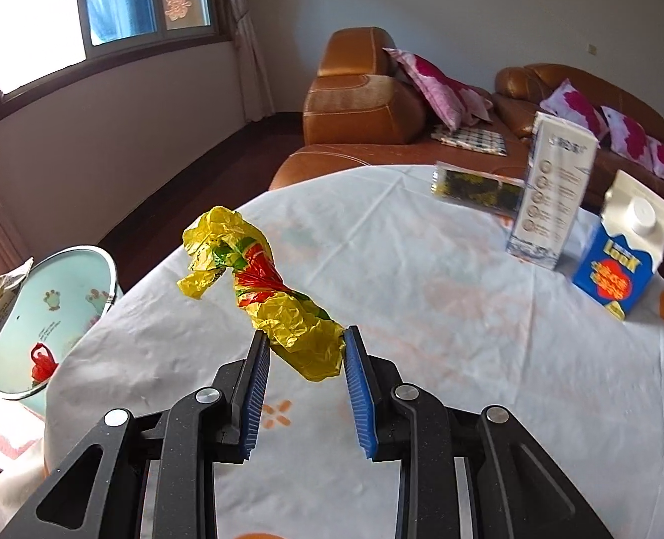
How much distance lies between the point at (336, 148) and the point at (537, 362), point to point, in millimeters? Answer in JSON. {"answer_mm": 961}
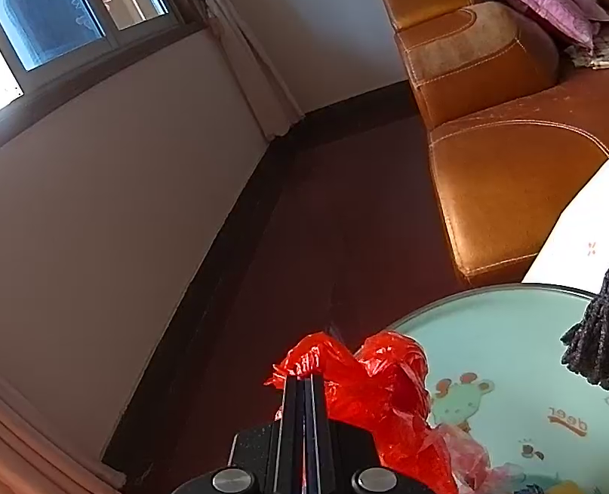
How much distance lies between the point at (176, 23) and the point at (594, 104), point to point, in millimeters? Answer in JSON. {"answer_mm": 1946}
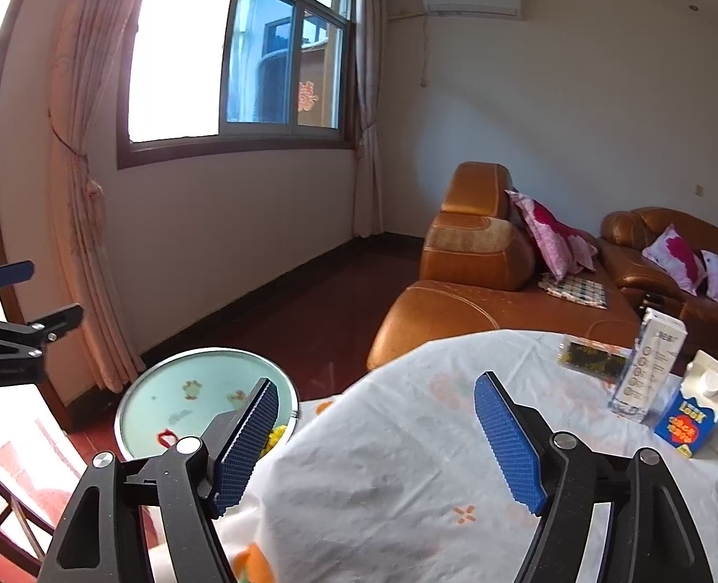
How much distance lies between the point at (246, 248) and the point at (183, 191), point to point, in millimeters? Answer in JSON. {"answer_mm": 520}
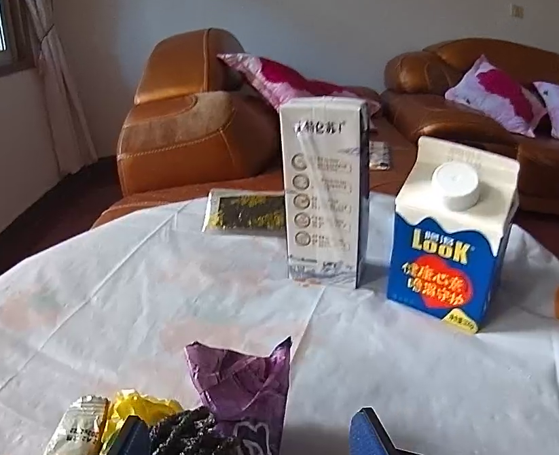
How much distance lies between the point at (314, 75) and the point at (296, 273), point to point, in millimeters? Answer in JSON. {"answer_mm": 2436}
